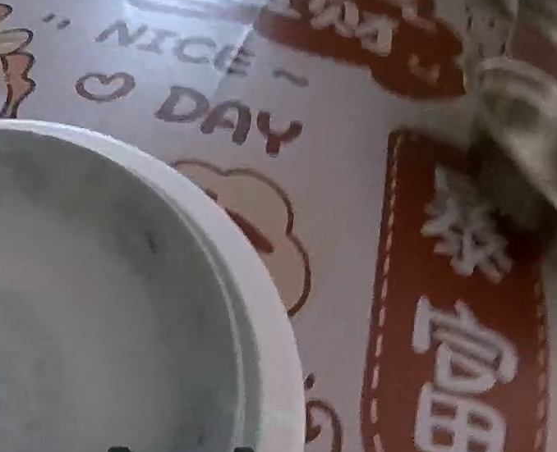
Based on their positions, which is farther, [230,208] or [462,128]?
[462,128]

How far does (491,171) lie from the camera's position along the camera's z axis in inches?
9.85

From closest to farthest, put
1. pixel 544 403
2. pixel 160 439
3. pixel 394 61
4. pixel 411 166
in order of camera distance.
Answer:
1. pixel 160 439
2. pixel 544 403
3. pixel 411 166
4. pixel 394 61

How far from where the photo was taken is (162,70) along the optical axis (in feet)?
0.865

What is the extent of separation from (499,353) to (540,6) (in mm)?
340

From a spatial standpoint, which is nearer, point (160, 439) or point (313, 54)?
point (160, 439)

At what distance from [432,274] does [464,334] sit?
0.100 ft

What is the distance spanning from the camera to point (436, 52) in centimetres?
37.8

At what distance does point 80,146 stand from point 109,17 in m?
0.181

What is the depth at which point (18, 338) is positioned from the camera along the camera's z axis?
13.7 cm

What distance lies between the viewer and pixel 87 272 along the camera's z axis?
0.150 meters

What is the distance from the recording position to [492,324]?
21.2 centimetres

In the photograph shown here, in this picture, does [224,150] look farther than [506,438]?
Yes

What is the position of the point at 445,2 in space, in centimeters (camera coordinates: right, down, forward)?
(18.5, -24.4, 48.0)

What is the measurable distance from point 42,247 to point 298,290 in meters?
0.096

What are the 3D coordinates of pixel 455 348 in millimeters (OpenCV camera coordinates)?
(75, 47, 197)

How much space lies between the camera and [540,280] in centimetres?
24.1

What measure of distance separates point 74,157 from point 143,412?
8.6 cm

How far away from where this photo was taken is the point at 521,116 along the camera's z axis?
0.296 meters

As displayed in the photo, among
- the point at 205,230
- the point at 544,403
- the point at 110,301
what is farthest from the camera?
the point at 544,403

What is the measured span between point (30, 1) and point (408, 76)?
0.261 meters

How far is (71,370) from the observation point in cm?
13.4

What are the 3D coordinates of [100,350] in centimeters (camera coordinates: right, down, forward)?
(-5.2, 3.6, 13.8)
